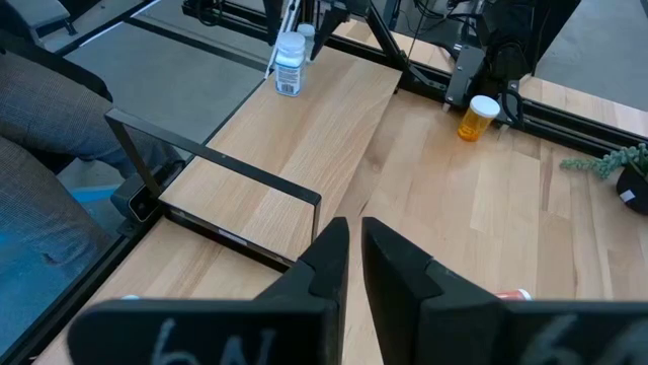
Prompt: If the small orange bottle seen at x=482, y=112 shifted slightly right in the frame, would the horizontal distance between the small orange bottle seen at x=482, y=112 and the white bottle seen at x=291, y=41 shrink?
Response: no

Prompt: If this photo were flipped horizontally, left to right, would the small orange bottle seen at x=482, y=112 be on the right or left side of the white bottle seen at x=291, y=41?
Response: left

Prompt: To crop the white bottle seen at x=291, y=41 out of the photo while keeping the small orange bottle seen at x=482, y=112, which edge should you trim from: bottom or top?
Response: top

